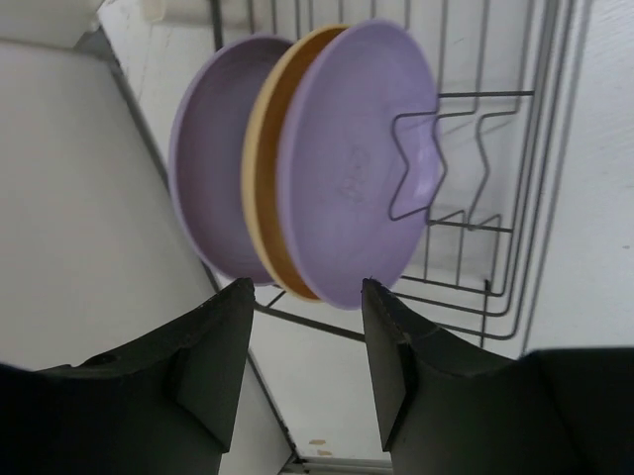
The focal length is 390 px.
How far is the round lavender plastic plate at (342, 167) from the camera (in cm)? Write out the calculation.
Actual size ≈ 18.0 cm
Edge pixels: (358, 25), (358, 307)
Size in the image = 307 - 25 = 282 px
Distance = focal length * actual size / size in the image = 390 * 18.0 / 282 = 24.9 cm
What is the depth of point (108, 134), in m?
0.600
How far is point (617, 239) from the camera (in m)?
0.308
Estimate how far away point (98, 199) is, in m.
0.553
